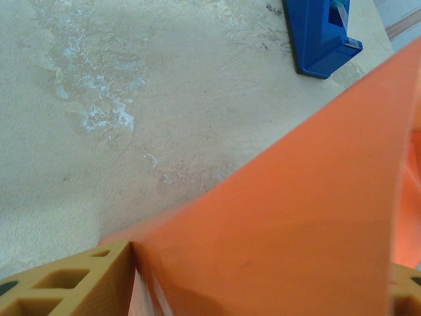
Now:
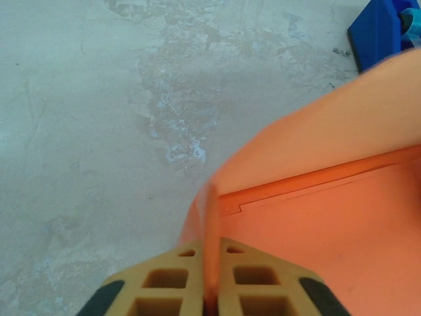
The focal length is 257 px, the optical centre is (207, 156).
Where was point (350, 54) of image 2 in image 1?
[281, 13]
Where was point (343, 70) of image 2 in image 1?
[275, 30]
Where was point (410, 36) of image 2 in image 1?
[337, 3]
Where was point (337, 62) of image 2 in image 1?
[269, 21]
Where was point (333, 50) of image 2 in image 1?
[267, 6]
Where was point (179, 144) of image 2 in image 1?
[99, 108]
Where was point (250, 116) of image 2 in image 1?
[183, 76]
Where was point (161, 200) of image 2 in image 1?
[81, 180]
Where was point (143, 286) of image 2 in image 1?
on the gripper
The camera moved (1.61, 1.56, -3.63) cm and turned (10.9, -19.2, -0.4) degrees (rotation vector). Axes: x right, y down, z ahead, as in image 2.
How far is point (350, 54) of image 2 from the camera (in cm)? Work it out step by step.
Same point in image 1: (281, 13)
Lens distortion: small
With the camera's turn undone = (281, 13) rotated by (-10.9, 19.2, 0.4) degrees = (377, 55)
Parallax in x = 377 - 350 = 27 px
Pixels from centre = 377 - 207 = 170 px
Depth = (focal length * move right - pixels from centre * move ahead) / parallax = (257 * 1.61 - 170 * (-3.63)) / 27 = (413.77 - (-617.1)) / 27 = 1030.87 / 27 = 38.2 cm
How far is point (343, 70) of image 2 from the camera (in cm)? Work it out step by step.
Same point in image 1: (275, 30)
Lens distortion: small
With the camera's turn undone = (275, 30) rotated by (-10.9, 19.2, 0.4) degrees = (371, 73)
Parallax in x = 371 - 343 = 28 px
Pixels from centre = 371 - 207 = 164 px
Depth = (focal length * move right - pixels from centre * move ahead) / parallax = (257 * 1.61 - 164 * (-3.63)) / 28 = (413.77 - (-595.32)) / 28 = 1009.09 / 28 = 36.0 cm
